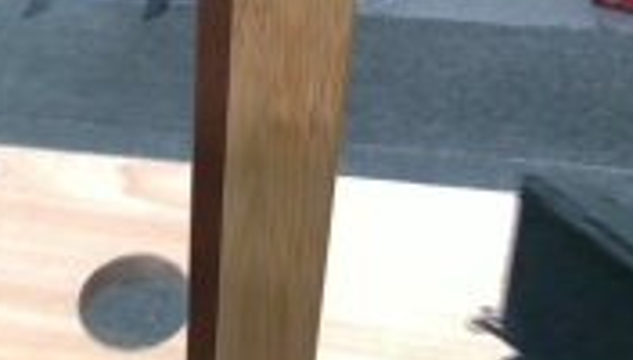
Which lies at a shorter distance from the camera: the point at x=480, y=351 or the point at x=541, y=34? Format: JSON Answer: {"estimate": "point at x=480, y=351"}
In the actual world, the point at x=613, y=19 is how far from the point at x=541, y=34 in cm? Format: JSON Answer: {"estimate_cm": 14.8}
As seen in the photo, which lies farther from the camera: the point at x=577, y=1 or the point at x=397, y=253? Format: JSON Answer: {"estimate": "point at x=577, y=1"}
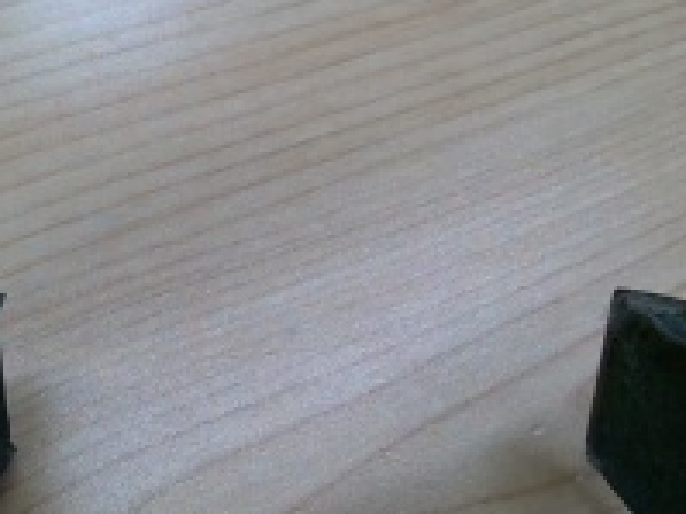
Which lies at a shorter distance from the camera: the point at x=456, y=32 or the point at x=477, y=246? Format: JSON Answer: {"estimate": "point at x=477, y=246"}
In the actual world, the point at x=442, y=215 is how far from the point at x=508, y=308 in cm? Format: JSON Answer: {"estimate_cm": 1.9}
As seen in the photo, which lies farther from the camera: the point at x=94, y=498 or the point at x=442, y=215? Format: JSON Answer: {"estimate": "point at x=442, y=215"}
